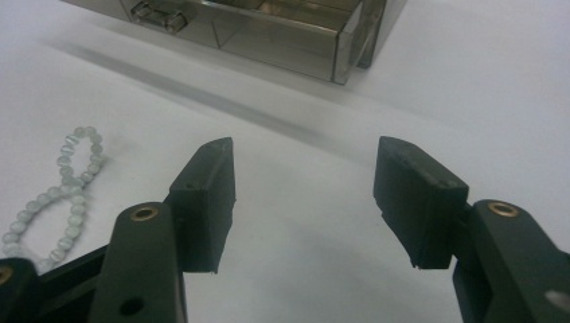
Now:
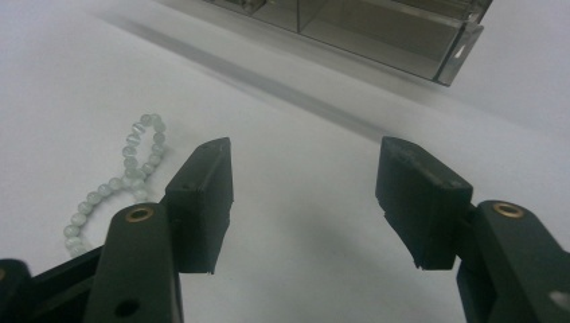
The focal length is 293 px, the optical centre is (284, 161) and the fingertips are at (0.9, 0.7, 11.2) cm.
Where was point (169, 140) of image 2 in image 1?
[107, 150]
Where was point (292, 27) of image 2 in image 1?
[213, 44]
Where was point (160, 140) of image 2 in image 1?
[98, 151]
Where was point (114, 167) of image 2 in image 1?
[51, 176]
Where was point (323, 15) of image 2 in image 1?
[247, 34]
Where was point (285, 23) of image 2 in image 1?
[208, 41]
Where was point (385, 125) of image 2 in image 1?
[305, 125]
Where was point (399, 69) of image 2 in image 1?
[303, 73]
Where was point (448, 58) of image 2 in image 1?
[336, 62]
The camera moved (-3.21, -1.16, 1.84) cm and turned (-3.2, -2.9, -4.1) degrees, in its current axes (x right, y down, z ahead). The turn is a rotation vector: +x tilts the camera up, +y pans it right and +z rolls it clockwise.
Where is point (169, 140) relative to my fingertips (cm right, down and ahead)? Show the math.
Same point in image 1: (107, 150)
Lens distortion: small
Without the rotation = (107, 150) rotated by (3.2, 2.9, 4.1) degrees = (128, 122)
Disparity in x = 128 - 169 = -41 px
Pixels from centre = 128 - 284 = -156 px
Depth = (focal length * move right - pixels from centre * move ahead) / disparity = (293 * (-3.21) - (-156) * 1.84) / (-41) = (-940.53 - (-287.04)) / (-41) = -653.49 / (-41) = 15.9 cm
Right of the camera = (x - centre x) * depth / focal length = (169 - 284) * 15.9 / 293 = -6.2 cm
Down from the camera = (y - centre y) * depth / focal length = (140 - 161) * 15.9 / 293 = -1.1 cm
From the fingertips = (right, down, depth) - fingertips = (-6.2, -1.1, 15.9) - (0.9, 0.7, 11.2) = (-7.1, -1.8, 4.7) cm
Between the fingers? no
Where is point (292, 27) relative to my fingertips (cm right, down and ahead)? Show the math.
Same point in image 1: (213, 44)
Lens distortion: small
Without the rotation = (213, 44) rotated by (3.2, 2.9, 4.1) degrees = (236, 22)
Disparity in x = 236 - 292 = -56 px
Pixels from centre = 236 - 284 = -48 px
Depth = (focal length * move right - pixels from centre * move ahead) / disparity = (293 * (-3.21) - (-48) * 1.84) / (-56) = (-940.53 - (-88.32)) / (-56) = -852.21 / (-56) = 15.2 cm
Right of the camera = (x - centre x) * depth / focal length = (292 - 284) * 15.2 / 293 = 0.4 cm
Down from the camera = (y - centre y) * depth / focal length = (27 - 161) * 15.2 / 293 = -7.0 cm
From the fingertips = (right, down, depth) - fingertips = (0.4, -7.0, 15.2) - (0.9, 0.7, 11.2) = (-0.5, -7.7, 4.0) cm
Between the fingers? no
